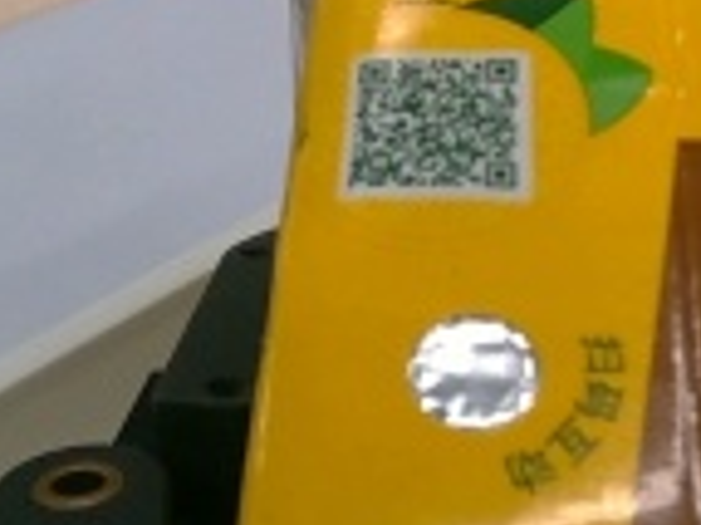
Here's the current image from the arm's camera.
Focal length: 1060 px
### Camera distance of pixel [36, 125]? I need it in centimetres.
Approx. 26.5 centimetres.

### Guess how far the carton at [664, 198] is from the lens. I need it in centimetres.
Approx. 6.9 centimetres.

### does pixel [375, 26] sit further than 6 centimetres away from the lens
Yes.

### At what distance from the camera does pixel [105, 144] appear? I need it in centimetres.
Approx. 26.4 centimetres.

